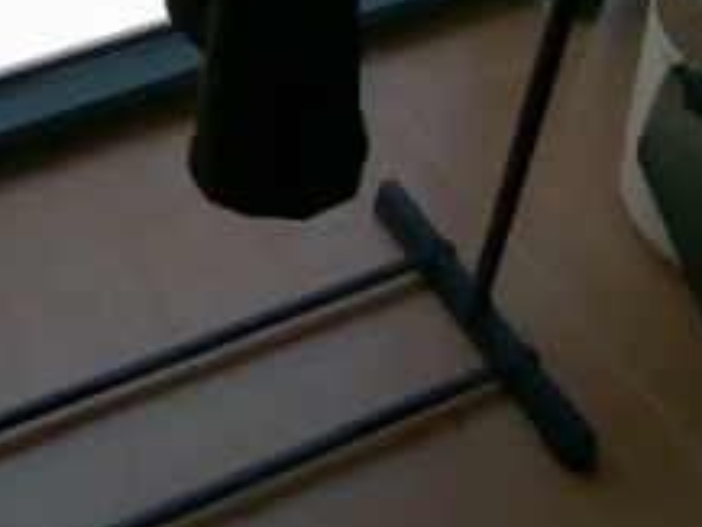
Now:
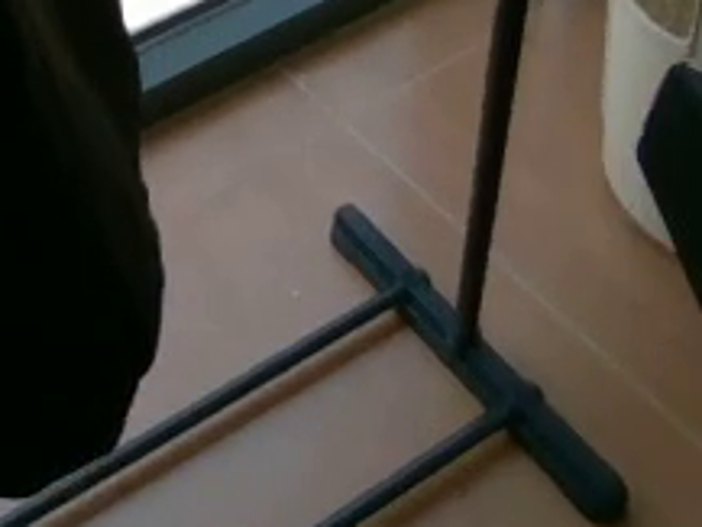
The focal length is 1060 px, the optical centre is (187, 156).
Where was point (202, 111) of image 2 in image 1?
hidden
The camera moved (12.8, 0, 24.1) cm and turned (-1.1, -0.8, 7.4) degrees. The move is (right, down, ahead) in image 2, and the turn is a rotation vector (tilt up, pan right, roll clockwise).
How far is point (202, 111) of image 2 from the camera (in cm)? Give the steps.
Same point in image 1: hidden, so can't triangulate
Estimated depth ~ 132.9 cm
